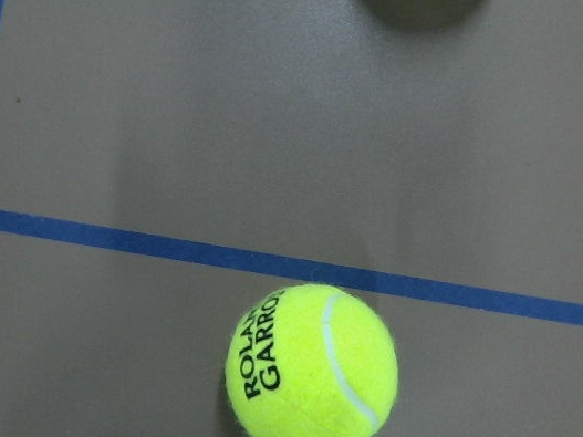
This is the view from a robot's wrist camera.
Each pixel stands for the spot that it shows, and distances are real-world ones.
Next, the distance between point column 180, row 323 and point column 44, row 411.

Approximately 3.0 inches

What is the depth value of point column 191, row 131?

Approximately 9.5 inches

Does point column 274, row 353 appear deeper in the image than point column 180, row 323? Return a boolean.

False

